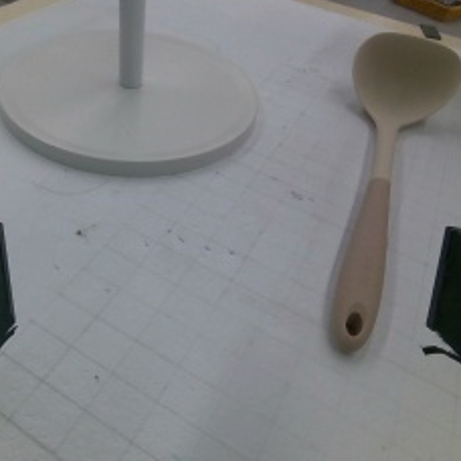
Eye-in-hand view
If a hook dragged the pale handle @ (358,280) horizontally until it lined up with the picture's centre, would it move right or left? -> Left
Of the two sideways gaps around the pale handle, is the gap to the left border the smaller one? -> No
